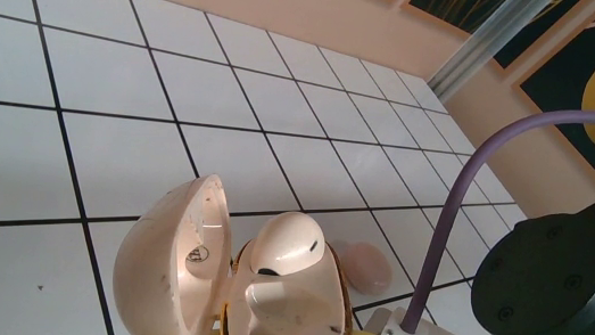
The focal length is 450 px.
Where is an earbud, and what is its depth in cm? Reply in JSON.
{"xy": [290, 242], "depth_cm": 9.3}
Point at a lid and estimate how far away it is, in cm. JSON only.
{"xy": [171, 264], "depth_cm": 6.7}
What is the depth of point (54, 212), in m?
0.285
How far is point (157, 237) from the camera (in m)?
0.072
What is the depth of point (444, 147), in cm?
72.0
